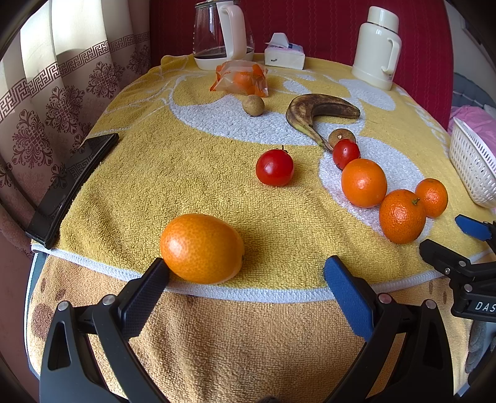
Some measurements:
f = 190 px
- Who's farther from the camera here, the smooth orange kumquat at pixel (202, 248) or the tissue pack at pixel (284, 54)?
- the tissue pack
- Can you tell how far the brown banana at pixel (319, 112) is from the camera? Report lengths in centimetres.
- 20.2 cm
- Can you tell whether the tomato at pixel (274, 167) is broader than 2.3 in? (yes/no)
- no
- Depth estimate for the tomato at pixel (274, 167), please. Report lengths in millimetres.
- 132 mm
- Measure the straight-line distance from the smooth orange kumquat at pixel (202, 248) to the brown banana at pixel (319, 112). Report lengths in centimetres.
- 21.0 cm
